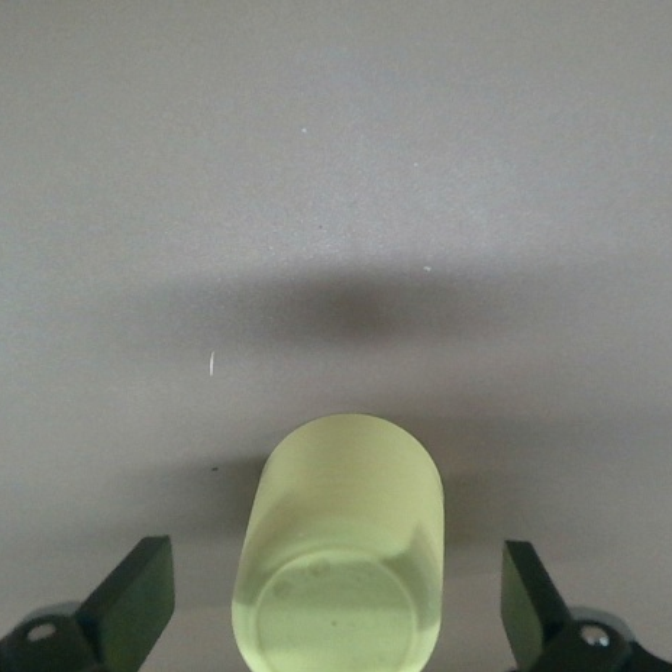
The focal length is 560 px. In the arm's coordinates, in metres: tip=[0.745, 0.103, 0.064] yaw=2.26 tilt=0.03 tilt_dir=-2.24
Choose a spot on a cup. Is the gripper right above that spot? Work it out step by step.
Cup: pixel (341, 551)
Going straight down, the gripper lands at: (343, 553)
Error right in the image ≈ 0.000 m
Error up in the image ≈ 0.009 m
Image right, in the arm's axes = (cos(yaw), sin(yaw)) = (cos(2.26), sin(2.26)) = (-0.636, 0.772)
Image up, in the arm's axes = (-sin(yaw), cos(yaw)) = (-0.772, -0.636)
Move = error right × image right + error up × image up = 0.000 × (-0.636, 0.772) + 0.009 × (-0.772, -0.636) = (-0.007, -0.006) m
Target = tip + move = (0.745, 0.103) + (-0.007, -0.006) = (0.738, 0.097) m
Distance to move = √((-0.007)² + (-0.006)²) = 0.009 m
Lined up (within 0.02 m)? 0.009 < 0.02, so yes
